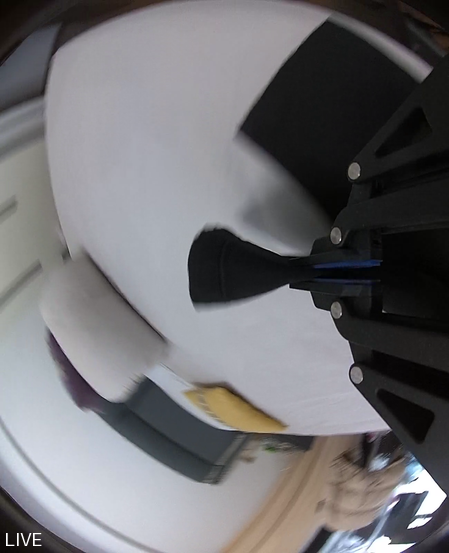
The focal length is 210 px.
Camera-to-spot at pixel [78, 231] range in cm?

68 cm

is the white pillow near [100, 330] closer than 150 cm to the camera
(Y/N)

Y

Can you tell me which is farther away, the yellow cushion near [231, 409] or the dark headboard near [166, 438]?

the dark headboard

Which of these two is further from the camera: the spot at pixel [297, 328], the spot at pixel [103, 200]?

the spot at pixel [103, 200]

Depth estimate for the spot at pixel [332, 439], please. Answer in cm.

126 cm

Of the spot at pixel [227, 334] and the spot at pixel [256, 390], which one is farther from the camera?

the spot at pixel [256, 390]

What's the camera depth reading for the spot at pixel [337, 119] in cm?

14 cm

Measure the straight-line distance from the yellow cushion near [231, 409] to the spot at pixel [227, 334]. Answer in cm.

49 cm

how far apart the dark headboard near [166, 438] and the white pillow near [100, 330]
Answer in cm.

126 cm

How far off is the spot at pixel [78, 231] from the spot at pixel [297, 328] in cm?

88 cm

